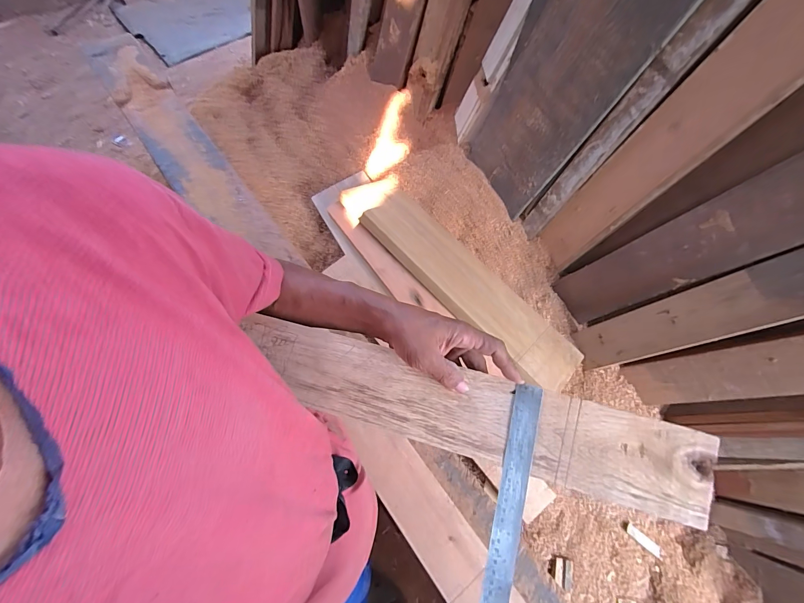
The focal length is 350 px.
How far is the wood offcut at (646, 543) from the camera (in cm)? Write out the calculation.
Edge pixels: (626, 527), (661, 555)
True size ≈ 10.8 cm
Apparent size = √((661 − 626)² + (555 − 527)²) = 45 px
Depth = focal length × true size / apparent size = 350 × 10.8 / 45 = 84.0 cm
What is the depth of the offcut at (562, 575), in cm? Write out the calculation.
Edge pixels: (563, 556), (563, 590)
True size ≈ 7.7 cm
Apparent size = 590 − 556 = 34 px
Depth = focal length × true size / apparent size = 350 × 7.7 / 34 = 79.3 cm
